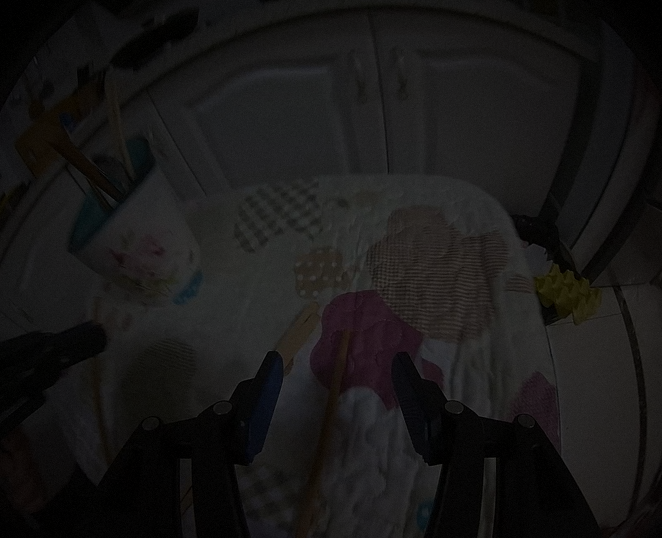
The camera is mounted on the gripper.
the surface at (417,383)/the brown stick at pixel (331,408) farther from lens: the brown stick at pixel (331,408)
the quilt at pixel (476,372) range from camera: 14 cm
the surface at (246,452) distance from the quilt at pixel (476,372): 14 cm
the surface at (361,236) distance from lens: 21 cm
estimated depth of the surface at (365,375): 15 cm
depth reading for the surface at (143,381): 18 cm
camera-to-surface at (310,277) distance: 20 cm
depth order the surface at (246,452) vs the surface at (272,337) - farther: the surface at (272,337)
